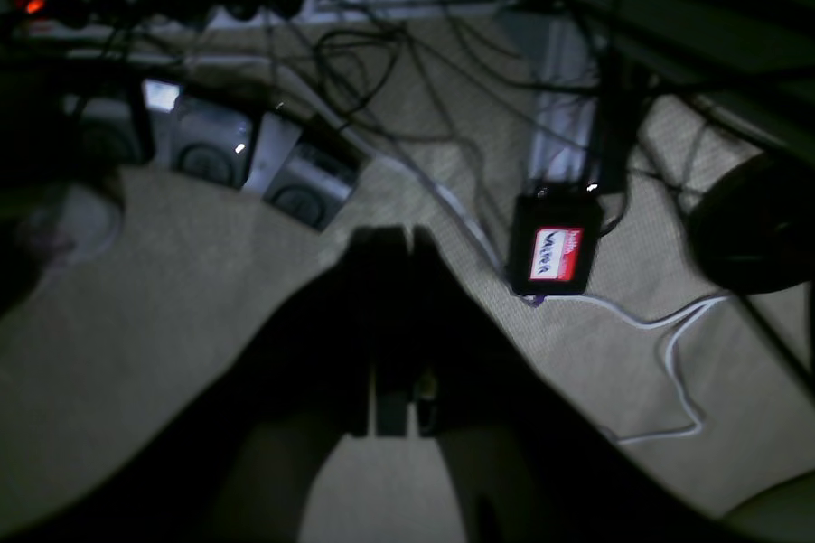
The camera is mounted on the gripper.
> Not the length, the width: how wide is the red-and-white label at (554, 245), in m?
Roughly 0.059 m.
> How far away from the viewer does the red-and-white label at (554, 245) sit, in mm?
Looks like 631 mm.
